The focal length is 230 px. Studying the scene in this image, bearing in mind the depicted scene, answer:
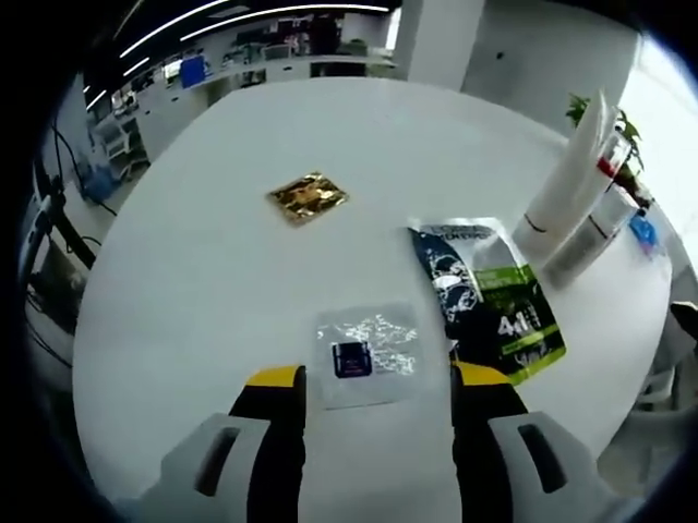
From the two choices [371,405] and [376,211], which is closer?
[371,405]

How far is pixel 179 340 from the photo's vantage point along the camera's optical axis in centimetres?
12.0

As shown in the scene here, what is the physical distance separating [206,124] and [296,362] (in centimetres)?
56.1

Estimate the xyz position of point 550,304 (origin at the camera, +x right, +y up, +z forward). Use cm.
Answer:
(17.3, -3.5, 17.3)

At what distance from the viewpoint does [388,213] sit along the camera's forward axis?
0.211m

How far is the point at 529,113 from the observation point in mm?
1666

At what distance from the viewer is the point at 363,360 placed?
0.135 meters

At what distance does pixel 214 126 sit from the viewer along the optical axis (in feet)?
1.106

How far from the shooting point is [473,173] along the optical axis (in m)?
0.283

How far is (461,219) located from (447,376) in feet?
0.502

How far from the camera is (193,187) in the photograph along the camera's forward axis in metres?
0.215

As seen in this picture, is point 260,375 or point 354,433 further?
point 354,433

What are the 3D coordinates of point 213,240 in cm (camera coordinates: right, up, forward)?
(-14.5, 2.6, 17.4)

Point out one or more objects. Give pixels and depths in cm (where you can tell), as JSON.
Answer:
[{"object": "gold foil sachet", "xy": [308, 197], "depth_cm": 21.3}, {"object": "red band", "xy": [605, 167]}, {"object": "white round table", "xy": [218, 282], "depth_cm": 15.2}, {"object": "white tube", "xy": [564, 175]}, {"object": "clear sachet", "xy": [366, 355]}]

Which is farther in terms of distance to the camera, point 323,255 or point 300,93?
point 300,93

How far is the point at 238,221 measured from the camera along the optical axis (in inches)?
7.43

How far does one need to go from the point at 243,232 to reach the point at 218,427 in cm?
16.9

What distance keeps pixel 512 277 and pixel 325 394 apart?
0.177m
